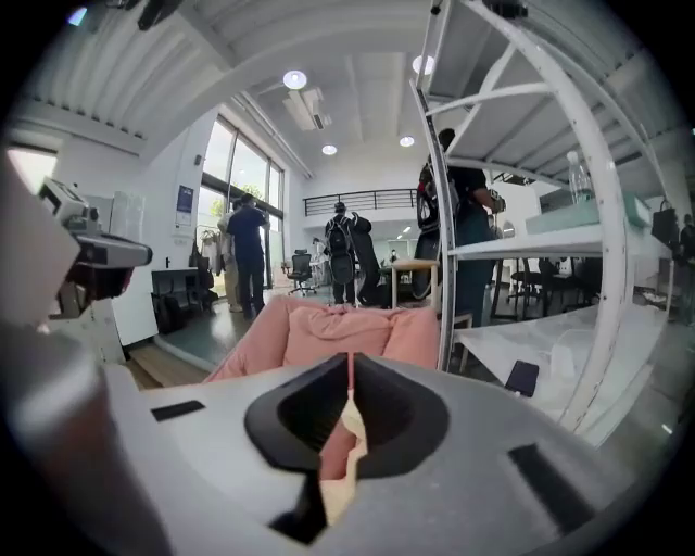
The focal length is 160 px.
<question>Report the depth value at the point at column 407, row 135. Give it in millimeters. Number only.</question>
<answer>5380</answer>
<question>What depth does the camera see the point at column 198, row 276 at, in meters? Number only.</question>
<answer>2.061</answer>
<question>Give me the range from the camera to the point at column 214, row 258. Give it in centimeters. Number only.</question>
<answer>255.1</answer>
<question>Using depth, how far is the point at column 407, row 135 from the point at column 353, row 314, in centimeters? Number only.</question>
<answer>801.2</answer>
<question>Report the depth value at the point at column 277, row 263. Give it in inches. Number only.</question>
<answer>208.8</answer>
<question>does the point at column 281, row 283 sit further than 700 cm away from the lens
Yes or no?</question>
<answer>No.</answer>
